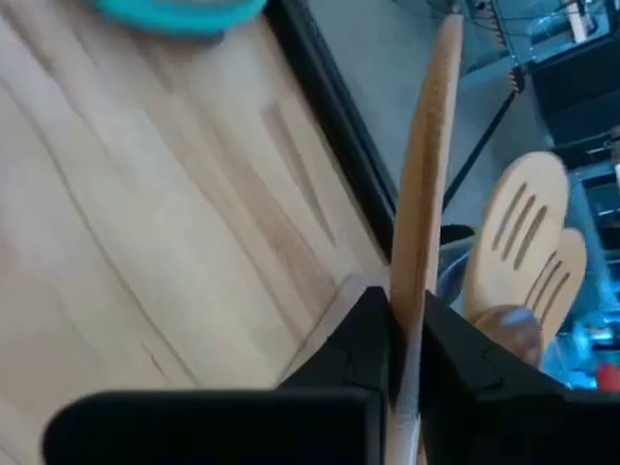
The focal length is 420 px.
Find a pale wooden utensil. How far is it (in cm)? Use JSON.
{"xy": [517, 243], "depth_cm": 23.2}
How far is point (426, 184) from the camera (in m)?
0.083
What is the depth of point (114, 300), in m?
0.172
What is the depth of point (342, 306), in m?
0.283
